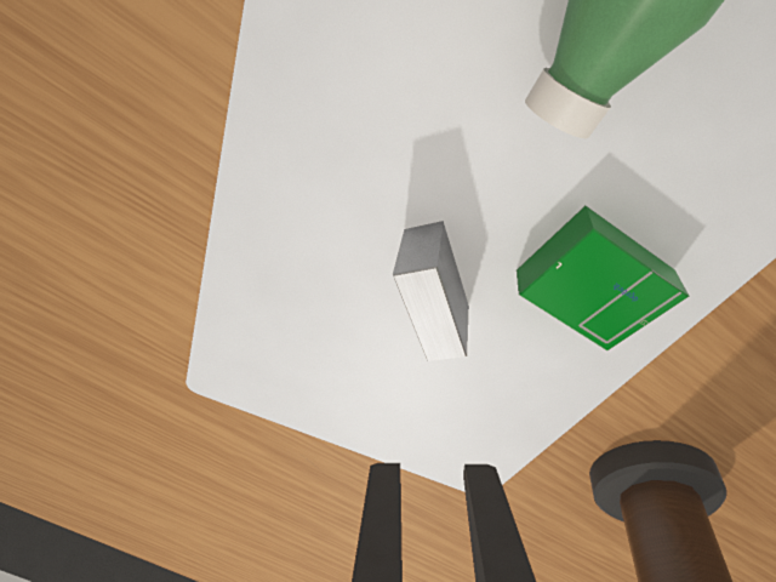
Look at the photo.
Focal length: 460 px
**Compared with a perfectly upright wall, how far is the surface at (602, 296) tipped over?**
90°.

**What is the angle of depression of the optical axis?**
51°.

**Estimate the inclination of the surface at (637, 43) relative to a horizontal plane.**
22°.

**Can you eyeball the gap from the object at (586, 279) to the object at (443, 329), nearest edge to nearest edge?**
3.2 centimeters.

